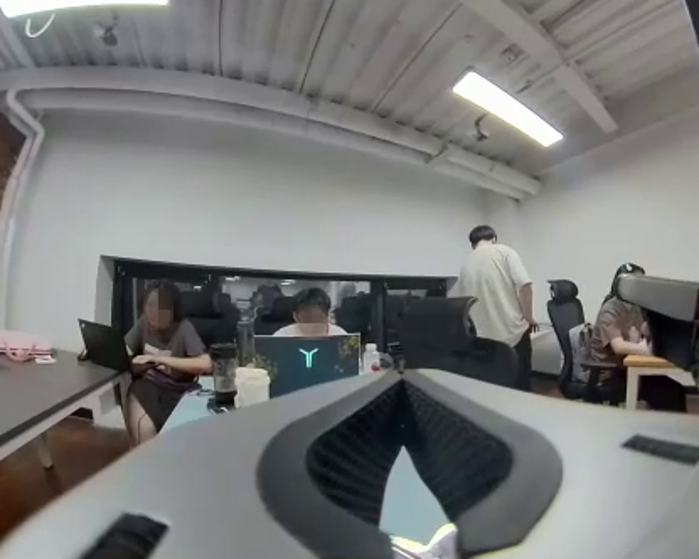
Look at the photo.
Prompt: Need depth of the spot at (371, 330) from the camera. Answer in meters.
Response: 2.564 meters.

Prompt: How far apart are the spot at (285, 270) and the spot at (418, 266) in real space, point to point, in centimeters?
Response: It's about 137.3 centimeters.

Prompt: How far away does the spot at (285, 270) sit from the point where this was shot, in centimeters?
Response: Estimated at 213.7 centimeters.

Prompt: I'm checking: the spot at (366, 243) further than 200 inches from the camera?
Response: No

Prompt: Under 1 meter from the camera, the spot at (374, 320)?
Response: No

